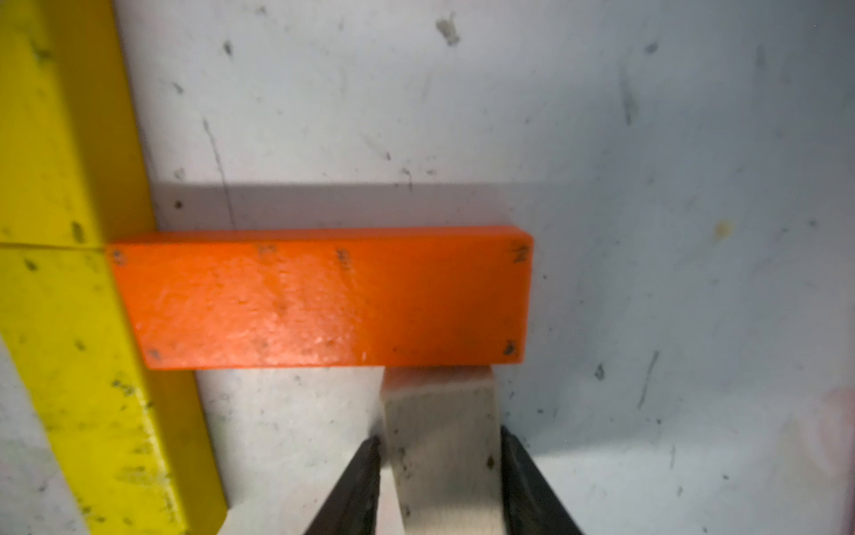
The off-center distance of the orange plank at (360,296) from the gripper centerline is 1.6 centimeters left.
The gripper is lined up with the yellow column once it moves 7.8 centimeters left and 2.6 centimeters up.
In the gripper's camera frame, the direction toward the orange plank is up.
